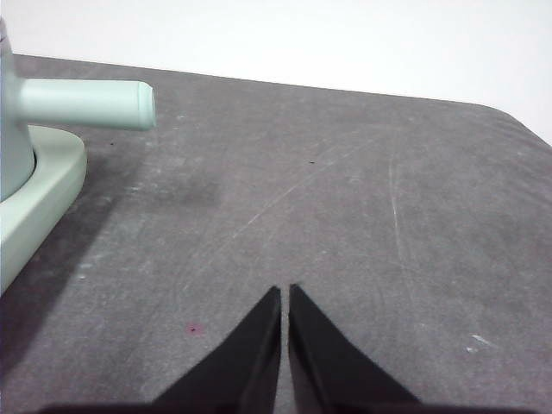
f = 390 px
From where the picture was taken, point (522,151) is about 571mm away.
Of point (228,144) and point (423,332), the camera is closer to point (423,332).
Looking at point (162,52) and point (31,169), the camera sits closer to point (31,169).
Out of point (408,160) and point (346,321), the one further from the camera is point (408,160).
